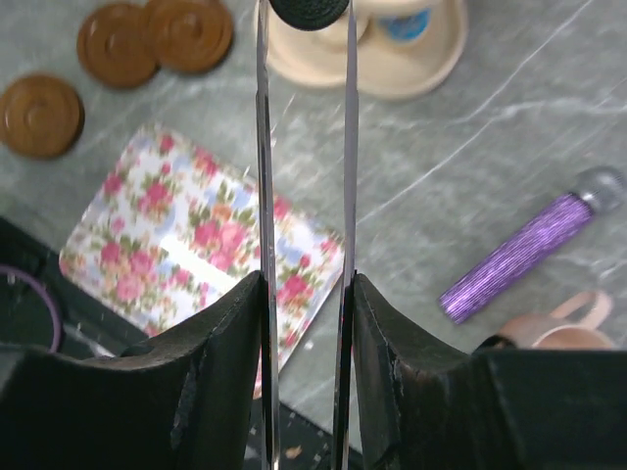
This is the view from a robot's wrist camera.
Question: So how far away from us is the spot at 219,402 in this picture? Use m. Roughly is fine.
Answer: 0.08 m.

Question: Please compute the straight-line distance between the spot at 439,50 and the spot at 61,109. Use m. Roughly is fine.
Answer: 0.47 m.

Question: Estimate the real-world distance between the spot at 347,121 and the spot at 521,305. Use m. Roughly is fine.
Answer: 0.29 m.

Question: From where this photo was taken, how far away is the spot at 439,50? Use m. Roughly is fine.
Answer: 0.45 m.

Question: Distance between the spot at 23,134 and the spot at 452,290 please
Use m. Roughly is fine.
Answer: 0.55 m.

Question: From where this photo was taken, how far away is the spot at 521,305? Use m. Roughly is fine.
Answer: 0.44 m.

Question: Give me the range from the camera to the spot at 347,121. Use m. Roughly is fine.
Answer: 0.46 m.

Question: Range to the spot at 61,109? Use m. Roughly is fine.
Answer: 0.47 m.

